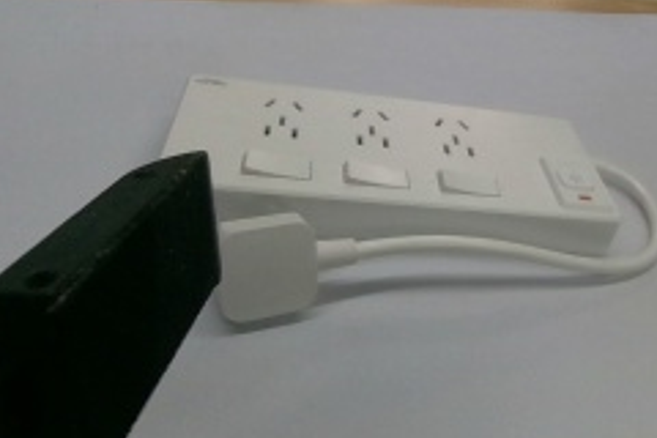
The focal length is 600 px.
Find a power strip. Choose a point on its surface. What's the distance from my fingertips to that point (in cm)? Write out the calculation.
Where the fingertips would meet: at (467, 179), depth ≈ 11.4 cm
Power strip: at (390, 168), depth ≈ 27.6 cm
Ahead = object depth - fingertip depth = 27.6 - 11.4 = 16.2 cm
Right of the fingertips ≈ -2.2 cm
Down from the fingertips ≈ 0.6 cm
Total distance = sqrt(ahead^2 + right^2 + down^2) = sqrt(16.2^2 + (-2.2)^2 + 0.6^2) = 16.4 cm
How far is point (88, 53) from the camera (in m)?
0.345
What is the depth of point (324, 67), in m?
0.391
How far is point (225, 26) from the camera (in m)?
0.405
